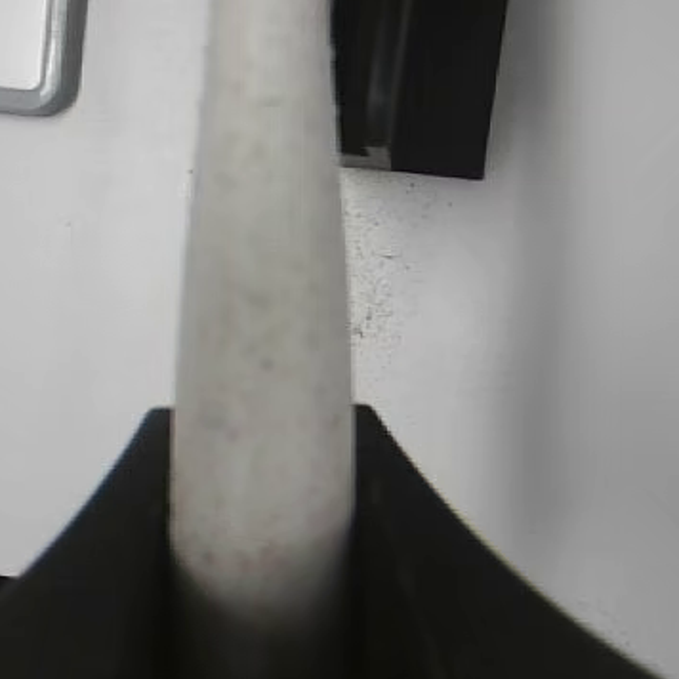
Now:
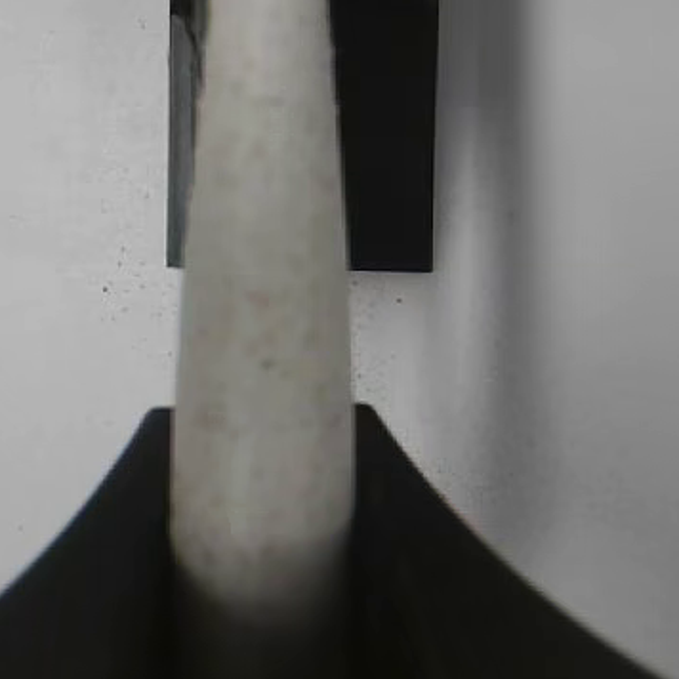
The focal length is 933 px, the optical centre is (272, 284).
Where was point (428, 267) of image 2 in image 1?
[480, 176]
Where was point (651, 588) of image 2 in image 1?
[648, 478]
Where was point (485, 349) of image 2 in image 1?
[523, 254]
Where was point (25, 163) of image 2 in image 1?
[132, 52]
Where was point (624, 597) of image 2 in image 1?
[623, 484]
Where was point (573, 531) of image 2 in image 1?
[584, 421]
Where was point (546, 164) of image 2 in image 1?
[597, 92]
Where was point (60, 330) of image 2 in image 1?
[148, 204]
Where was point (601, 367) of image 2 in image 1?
[626, 278]
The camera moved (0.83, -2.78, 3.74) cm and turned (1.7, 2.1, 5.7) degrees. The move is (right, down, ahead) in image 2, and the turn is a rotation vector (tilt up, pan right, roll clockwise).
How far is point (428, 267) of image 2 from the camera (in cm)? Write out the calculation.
In image 1: (480, 176)
Lens distortion: small
With the camera's turn undone = (480, 176) rotated by (-1.7, -2.1, -5.7) degrees = (434, 186)
Shift in y = 186 - 267 = -81 px
Pixels from centre = 186 - 284 = -98 px
Depth = (focal length * move down - pixels from centre * move ahead) / shift = (933 * (-2.78) - (-98) * 3.74) / (-81) = (-2593.74 - (-366.52)) / (-81) = -2227.22 / (-81) = 27.5 cm
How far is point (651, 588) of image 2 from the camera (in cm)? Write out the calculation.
In image 1: (648, 478)
Lens distortion: small
With the camera's turn undone = (648, 478) rotated by (-1.7, -2.1, -5.7) degrees = (629, 468)
Shift in y = 468 - 588 = -120 px
Pixels from centre = 468 - 284 = 184 px
Depth = (focal length * move down - pixels from centre * move ahead) / shift = (933 * (-2.78) - 184 * 3.74) / (-120) = (-2593.74 - 688.16) / (-120) = -3281.9 / (-120) = 27.3 cm
